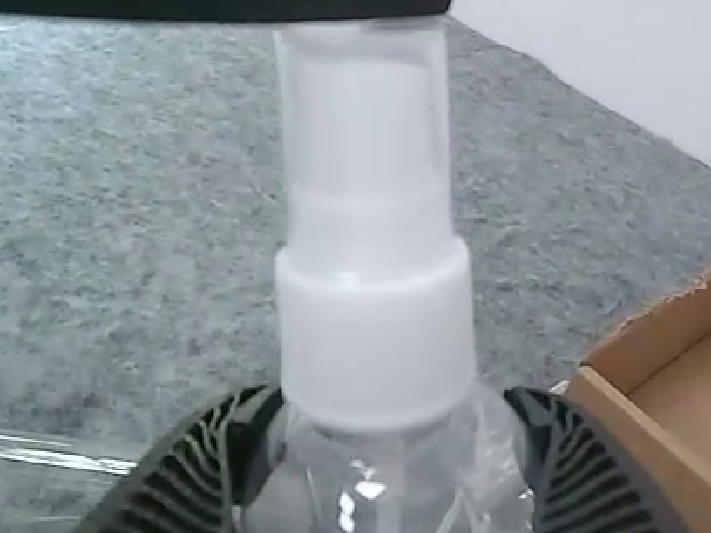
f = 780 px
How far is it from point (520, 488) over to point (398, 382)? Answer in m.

The distance separating point (520, 488) and point (398, 382) is roughly 0.025 metres.

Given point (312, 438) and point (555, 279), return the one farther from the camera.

For point (312, 438) versus point (555, 279), the deeper object is point (555, 279).

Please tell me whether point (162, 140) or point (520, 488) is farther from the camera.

In this photo, of point (162, 140) and point (520, 488), the more distant one is point (162, 140).

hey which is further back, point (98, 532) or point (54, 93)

Of point (98, 532) and point (54, 93), the more remote from the camera is point (54, 93).

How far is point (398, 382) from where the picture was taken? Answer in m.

In camera coordinates, point (398, 382) has a depth of 0.097 metres.

